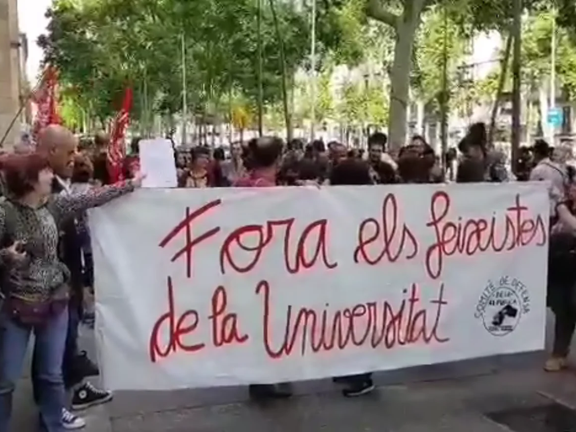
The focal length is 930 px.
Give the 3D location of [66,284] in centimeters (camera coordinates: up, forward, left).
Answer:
(-35, 462, 111)

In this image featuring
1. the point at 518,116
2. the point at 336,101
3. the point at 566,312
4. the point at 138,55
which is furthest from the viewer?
the point at 336,101

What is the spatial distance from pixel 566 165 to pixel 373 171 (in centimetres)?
260

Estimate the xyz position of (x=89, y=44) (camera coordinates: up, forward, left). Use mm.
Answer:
(7974, 42814, 9184)

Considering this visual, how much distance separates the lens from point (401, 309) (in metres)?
5.62

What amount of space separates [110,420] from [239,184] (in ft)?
5.46

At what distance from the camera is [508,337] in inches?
238

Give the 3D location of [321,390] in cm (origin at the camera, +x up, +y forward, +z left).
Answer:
(-116, 616, -22)

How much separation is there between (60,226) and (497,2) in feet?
52.8

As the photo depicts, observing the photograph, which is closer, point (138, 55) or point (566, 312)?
point (566, 312)

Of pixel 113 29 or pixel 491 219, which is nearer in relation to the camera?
pixel 491 219

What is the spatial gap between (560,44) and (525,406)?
135 ft

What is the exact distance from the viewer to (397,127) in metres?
18.3

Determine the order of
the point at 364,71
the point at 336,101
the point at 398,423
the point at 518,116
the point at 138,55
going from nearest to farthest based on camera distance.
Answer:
1. the point at 398,423
2. the point at 518,116
3. the point at 138,55
4. the point at 364,71
5. the point at 336,101

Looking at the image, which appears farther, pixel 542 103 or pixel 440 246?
pixel 542 103

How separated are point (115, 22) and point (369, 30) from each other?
13.3m

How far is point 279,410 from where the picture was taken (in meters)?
5.76

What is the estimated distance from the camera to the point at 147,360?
4908mm

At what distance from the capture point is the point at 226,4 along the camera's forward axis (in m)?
28.6

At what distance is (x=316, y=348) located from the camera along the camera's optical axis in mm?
5358

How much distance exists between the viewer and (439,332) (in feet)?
18.9

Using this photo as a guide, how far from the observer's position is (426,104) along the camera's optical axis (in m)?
48.3

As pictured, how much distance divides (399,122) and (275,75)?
55.2ft
